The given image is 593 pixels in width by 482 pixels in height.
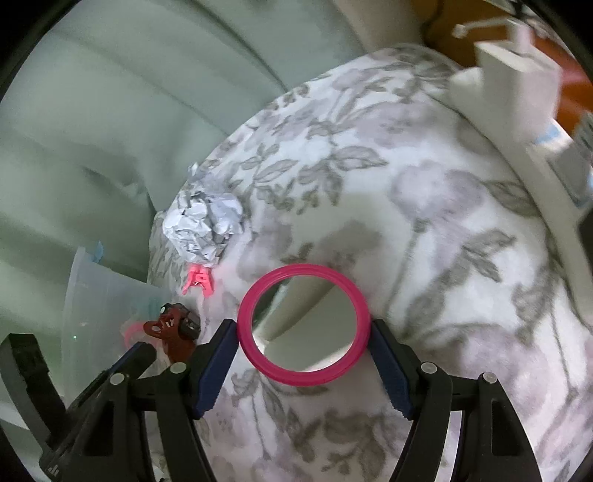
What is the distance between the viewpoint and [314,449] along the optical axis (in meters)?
0.111

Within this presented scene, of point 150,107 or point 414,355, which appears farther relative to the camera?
point 150,107

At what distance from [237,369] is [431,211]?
18.9cm

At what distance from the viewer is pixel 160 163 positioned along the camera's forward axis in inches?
12.80

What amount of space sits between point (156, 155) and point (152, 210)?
0.211m

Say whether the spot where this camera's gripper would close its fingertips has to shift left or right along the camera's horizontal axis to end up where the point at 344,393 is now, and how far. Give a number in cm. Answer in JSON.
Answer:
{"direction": "right", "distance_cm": 2.4}

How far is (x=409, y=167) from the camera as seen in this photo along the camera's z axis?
0.434 feet

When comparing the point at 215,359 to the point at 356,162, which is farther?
the point at 356,162

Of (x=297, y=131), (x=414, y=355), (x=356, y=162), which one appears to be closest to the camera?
(x=414, y=355)

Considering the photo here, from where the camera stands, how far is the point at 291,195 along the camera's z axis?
0.641 ft

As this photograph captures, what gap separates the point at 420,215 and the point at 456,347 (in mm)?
77

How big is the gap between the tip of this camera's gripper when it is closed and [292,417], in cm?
7.1

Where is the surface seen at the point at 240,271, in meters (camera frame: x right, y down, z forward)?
(-0.057, 0.010, 0.208)

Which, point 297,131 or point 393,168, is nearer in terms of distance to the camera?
point 393,168

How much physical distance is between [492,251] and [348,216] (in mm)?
97

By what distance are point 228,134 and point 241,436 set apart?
387 millimetres

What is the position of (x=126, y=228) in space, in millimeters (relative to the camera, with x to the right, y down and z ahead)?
(-408, -76, 415)

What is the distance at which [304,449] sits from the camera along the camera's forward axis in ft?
0.375

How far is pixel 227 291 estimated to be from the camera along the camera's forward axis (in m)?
0.212

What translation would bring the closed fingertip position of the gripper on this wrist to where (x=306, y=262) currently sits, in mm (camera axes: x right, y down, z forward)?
(3, -35, 34)

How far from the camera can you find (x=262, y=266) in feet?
0.627

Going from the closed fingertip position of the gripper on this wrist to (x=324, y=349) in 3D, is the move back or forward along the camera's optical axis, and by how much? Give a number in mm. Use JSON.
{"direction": "back", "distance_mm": 23}

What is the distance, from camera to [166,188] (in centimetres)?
39.4

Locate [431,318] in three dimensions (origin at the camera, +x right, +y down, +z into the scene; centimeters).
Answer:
(6.7, 3.0, 10.1)

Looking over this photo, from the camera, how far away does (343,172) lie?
0.546 feet

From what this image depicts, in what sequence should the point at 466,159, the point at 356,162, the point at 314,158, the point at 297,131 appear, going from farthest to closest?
the point at 297,131 → the point at 314,158 → the point at 356,162 → the point at 466,159

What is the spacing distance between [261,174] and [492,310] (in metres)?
0.242
